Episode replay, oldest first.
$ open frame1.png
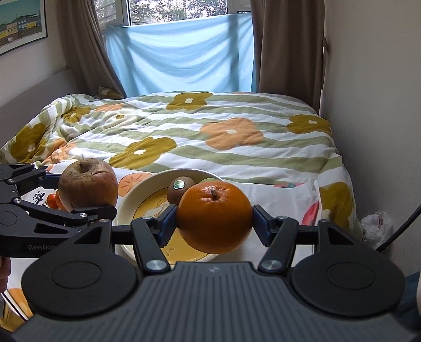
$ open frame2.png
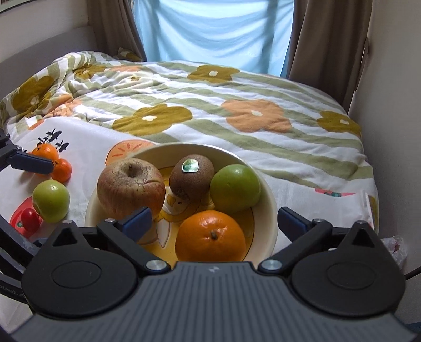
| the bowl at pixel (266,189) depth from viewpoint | 0.205 m. |
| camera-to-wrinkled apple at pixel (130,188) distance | 0.161 m. |
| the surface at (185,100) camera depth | 0.800 m. |
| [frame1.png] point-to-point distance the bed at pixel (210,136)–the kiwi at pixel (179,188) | 0.569 m. |
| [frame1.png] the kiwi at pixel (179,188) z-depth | 0.318 m. |
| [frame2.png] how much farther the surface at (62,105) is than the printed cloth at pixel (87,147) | 0.510 m. |
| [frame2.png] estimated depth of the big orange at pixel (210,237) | 0.125 m. |
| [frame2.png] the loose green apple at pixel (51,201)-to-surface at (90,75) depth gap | 0.832 m. |
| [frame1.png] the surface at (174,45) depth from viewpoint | 1.383 m. |
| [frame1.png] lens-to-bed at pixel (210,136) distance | 0.863 m. |
